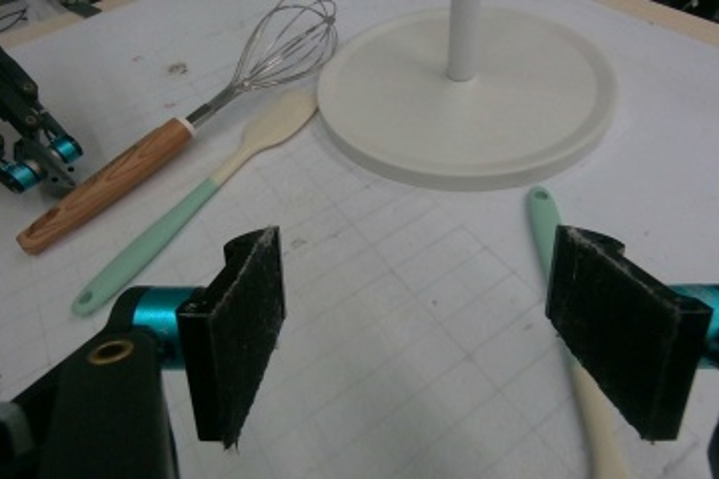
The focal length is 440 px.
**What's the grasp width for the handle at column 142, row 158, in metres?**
It's about 0.020 m across.

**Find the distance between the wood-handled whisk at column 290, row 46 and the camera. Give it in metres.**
Around 0.378 m.

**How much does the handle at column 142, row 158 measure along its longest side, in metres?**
It measures roughly 0.118 m.

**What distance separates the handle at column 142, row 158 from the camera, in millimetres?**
About 275 mm from the camera.

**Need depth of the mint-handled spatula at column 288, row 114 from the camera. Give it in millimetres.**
Around 311 mm.

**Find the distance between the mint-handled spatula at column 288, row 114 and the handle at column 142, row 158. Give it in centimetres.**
Approximately 10.1 cm.

